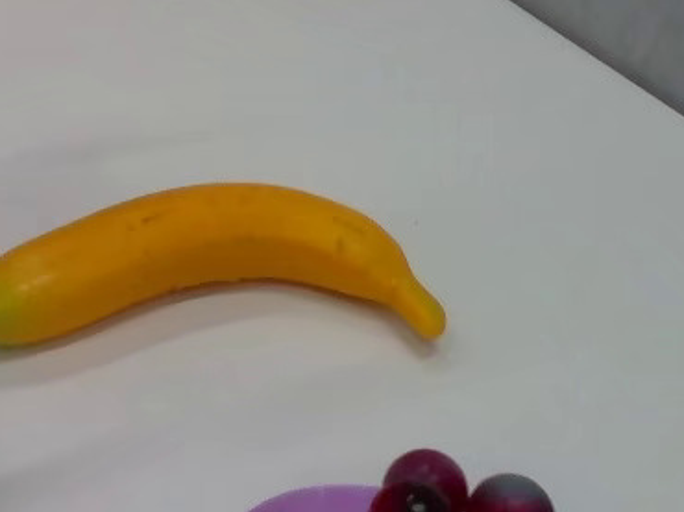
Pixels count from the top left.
true distance pixel <464, 389> to the banana at <193, 256>	124mm
nearer to lens (the banana at <193, 256> / pixel <106, 183>)	The banana at <193, 256>
farther of pixel <163, 93> and pixel <228, 318>	Pixel <163, 93>
Distance (pixel <228, 318>, pixel <442, 424>)	100mm
camera depth of pixel <464, 389>	458mm
